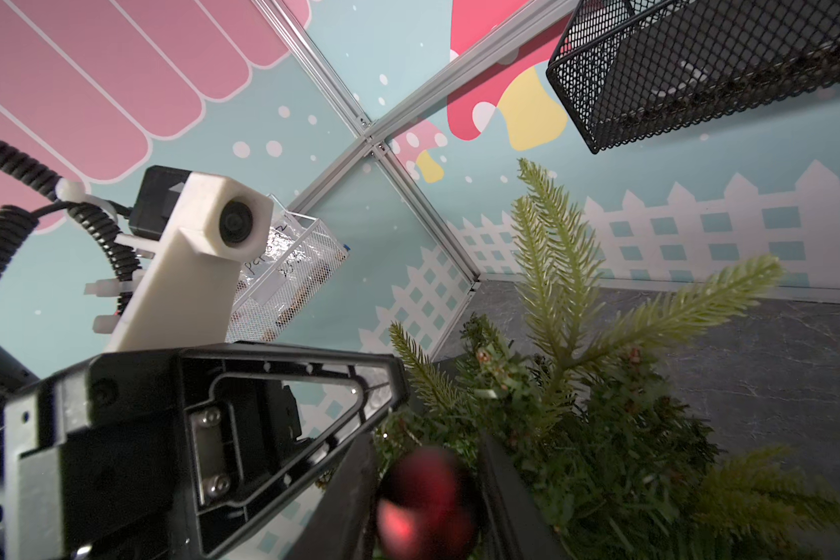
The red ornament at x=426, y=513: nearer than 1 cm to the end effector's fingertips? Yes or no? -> no
